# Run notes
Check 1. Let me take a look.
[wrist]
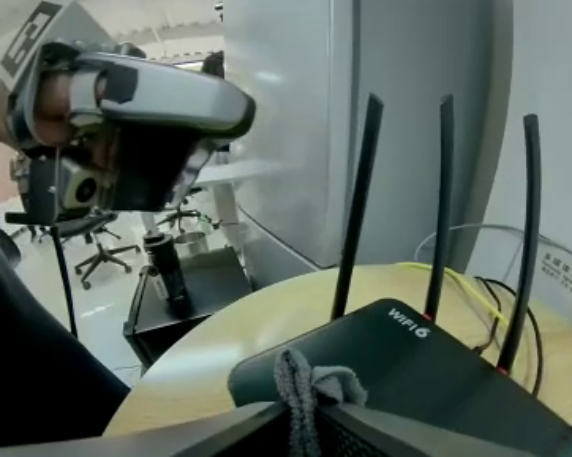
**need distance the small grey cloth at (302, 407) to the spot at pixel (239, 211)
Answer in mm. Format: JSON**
{"answer_mm": 737}

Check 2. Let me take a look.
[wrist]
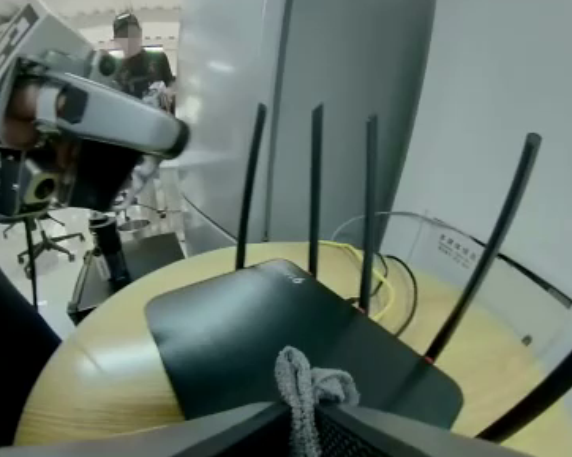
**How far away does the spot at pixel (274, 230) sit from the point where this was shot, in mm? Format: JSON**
{"answer_mm": 514}

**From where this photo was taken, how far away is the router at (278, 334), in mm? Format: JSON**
{"answer_mm": 178}

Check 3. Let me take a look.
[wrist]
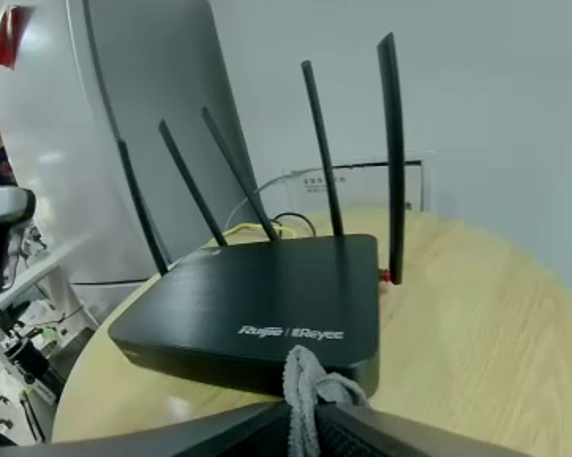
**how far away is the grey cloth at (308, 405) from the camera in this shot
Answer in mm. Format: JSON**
{"answer_mm": 86}

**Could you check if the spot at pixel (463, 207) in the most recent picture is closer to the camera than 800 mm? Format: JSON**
{"answer": true}

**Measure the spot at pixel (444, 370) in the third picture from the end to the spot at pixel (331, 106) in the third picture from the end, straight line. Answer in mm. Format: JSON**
{"answer_mm": 329}

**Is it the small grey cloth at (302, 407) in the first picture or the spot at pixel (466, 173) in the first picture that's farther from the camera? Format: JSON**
{"answer": "spot at pixel (466, 173) in the first picture"}

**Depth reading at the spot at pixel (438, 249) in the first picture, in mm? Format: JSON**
{"answer_mm": 176}

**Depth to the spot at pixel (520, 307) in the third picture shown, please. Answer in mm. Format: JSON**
{"answer_mm": 143}

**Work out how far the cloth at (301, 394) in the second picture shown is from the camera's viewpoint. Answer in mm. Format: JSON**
{"answer_mm": 89}

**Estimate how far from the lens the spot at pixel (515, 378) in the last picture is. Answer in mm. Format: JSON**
{"answer_mm": 92}

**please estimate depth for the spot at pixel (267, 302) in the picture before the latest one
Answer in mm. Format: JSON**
{"answer_mm": 214}

